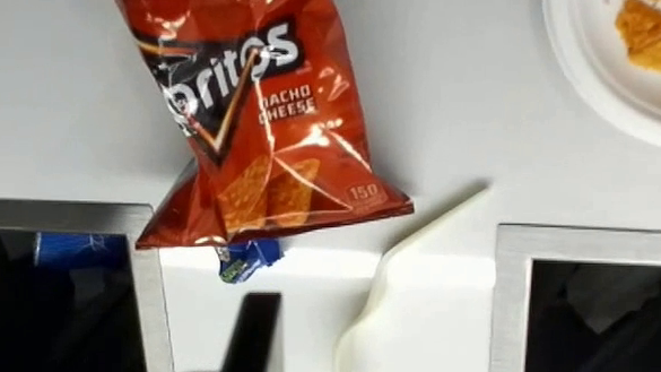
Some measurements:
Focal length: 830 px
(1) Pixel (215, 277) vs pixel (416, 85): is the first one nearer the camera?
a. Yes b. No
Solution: b
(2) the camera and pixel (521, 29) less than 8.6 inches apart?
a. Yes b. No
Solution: b
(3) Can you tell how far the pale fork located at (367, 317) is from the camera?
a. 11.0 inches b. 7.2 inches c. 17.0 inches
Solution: c
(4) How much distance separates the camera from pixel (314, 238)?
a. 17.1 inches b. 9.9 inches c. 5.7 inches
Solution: a
